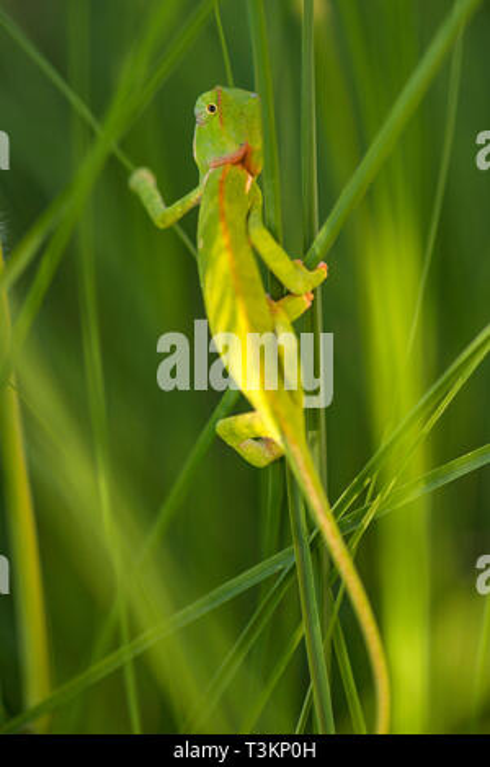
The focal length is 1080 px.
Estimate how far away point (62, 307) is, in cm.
39.4
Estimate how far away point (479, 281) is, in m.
0.37
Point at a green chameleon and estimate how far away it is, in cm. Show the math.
Location: (258, 312)
Endpoints: (200, 97), (381, 728)
Span in pixels = √((381 - 200)² + (728 - 97)²) = 656 px
Actual span ≈ 17.0 cm
Depth = focal length · actual span / span in pixels = 1080 · 17.0 / 656 = 28.0 cm
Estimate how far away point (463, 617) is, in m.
0.36
